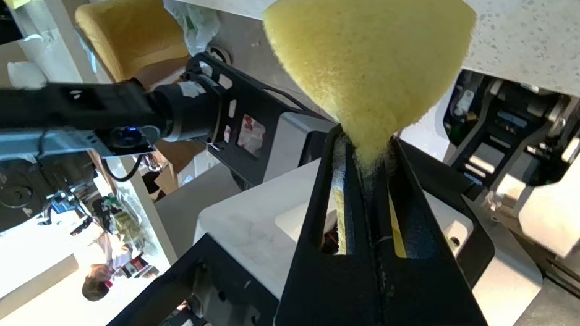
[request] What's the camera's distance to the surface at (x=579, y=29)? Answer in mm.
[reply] roughly 241 millimeters
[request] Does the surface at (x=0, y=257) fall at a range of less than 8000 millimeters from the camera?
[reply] yes
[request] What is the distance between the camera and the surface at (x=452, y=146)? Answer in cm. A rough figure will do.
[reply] roughly 110 centimeters
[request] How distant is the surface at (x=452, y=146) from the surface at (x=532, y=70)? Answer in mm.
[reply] roughly 868 millimeters
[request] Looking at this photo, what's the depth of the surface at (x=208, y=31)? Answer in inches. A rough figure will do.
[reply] roughly 82 inches
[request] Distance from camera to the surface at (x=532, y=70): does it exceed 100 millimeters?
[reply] yes
